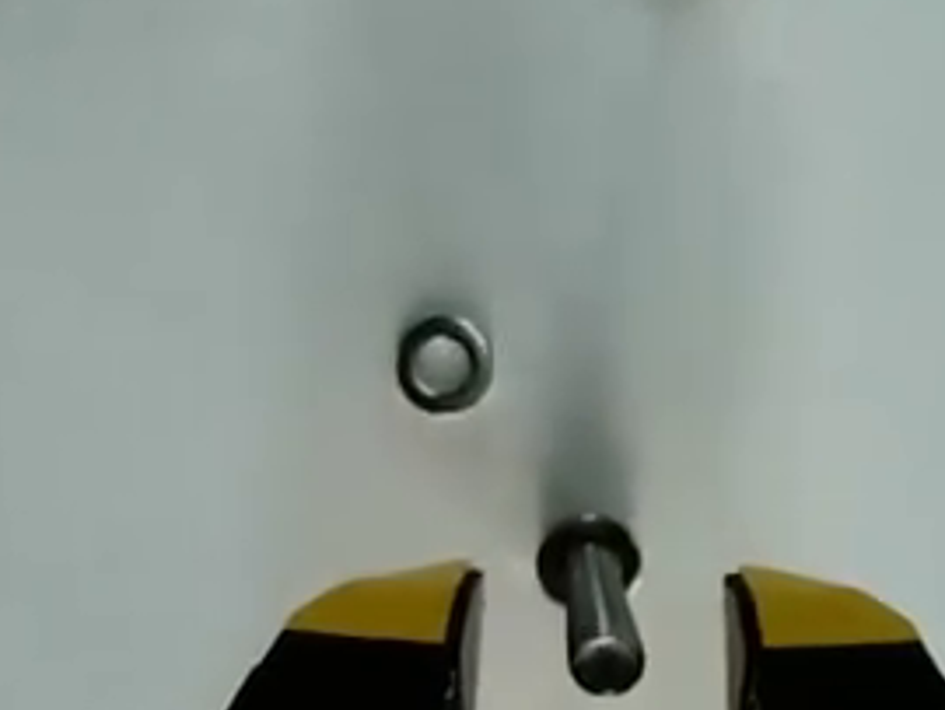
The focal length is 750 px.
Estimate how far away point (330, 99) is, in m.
0.153
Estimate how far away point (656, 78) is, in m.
0.155
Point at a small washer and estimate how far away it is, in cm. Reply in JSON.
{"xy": [446, 368], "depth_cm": 14.4}
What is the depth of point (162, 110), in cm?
15.3
